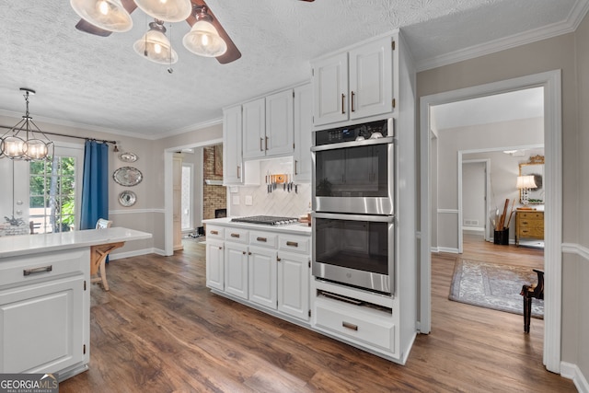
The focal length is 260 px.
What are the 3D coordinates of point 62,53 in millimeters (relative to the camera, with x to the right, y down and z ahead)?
(-2056, -1262, 2342)

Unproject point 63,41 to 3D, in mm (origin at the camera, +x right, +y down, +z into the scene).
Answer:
(-1878, -1259, 2156)

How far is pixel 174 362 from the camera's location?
6.71 ft

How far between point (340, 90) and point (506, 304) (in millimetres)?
3110

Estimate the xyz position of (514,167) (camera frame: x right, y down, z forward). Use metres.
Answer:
(5.71, -0.76, 6.86)

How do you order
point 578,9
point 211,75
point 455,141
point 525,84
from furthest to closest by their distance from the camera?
point 455,141 → point 211,75 → point 525,84 → point 578,9

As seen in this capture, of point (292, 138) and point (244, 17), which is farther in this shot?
point (292, 138)

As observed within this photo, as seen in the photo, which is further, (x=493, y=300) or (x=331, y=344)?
(x=493, y=300)

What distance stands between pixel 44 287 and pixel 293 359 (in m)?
1.77

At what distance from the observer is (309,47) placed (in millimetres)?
2227

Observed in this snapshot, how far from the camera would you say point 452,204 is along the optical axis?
231 inches

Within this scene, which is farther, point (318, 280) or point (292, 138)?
point (292, 138)

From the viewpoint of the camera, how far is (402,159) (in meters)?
2.02

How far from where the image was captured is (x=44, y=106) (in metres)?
3.73

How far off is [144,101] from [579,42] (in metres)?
4.37

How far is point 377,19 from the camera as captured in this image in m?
1.87

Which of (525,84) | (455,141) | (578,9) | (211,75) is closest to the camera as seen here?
(578,9)

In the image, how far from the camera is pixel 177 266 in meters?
4.69

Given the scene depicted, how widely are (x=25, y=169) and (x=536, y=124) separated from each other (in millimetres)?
9065

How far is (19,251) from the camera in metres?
1.57

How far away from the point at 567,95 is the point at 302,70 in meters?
2.08

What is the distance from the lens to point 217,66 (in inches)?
102

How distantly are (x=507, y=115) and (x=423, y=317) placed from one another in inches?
187
